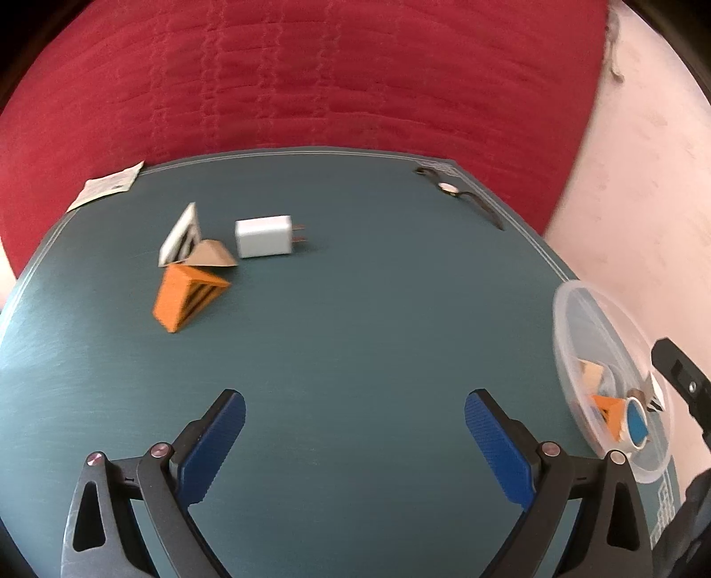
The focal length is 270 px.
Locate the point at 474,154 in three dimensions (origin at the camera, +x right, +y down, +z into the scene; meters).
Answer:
(0.269, -0.358, 0.506)

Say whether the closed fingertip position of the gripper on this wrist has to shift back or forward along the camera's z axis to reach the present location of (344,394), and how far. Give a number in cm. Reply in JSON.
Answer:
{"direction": "forward", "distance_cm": 2.2}

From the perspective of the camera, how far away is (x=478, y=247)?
284 mm

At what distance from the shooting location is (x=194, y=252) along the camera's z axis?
0.173 meters

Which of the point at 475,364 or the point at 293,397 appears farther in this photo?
the point at 475,364

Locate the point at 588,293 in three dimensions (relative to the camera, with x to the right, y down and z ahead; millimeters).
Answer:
(260, -20, 224)

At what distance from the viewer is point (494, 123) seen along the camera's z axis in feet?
1.481

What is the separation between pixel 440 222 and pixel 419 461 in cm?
26.3

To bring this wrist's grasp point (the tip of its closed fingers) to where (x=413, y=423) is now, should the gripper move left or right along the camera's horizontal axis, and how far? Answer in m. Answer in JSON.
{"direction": "right", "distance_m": 0.033}

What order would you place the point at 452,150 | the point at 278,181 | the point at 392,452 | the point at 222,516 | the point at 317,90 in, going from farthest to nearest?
the point at 452,150, the point at 317,90, the point at 278,181, the point at 392,452, the point at 222,516

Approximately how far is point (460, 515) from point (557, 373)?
0.476 feet

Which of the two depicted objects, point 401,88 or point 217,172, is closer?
point 217,172

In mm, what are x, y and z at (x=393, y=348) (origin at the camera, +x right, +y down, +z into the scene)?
(24, 25, 178)

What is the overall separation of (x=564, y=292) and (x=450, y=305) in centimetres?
11.9

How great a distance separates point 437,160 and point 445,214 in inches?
10.12

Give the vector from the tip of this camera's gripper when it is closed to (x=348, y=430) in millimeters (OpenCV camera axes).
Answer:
(-4, 30, 8)

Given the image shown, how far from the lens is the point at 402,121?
1.414 feet

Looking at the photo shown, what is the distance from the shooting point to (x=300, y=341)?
172 millimetres

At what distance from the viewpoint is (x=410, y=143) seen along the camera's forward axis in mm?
469

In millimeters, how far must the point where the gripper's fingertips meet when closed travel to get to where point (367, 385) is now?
30

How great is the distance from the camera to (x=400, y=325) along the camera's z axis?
0.192m

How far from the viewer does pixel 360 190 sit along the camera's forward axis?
32.7 centimetres

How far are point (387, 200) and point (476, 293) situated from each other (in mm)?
166

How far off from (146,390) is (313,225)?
20.7 centimetres

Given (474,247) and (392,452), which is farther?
(474,247)

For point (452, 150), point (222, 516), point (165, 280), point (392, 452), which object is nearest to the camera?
point (222, 516)

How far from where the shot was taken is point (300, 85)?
1.118ft
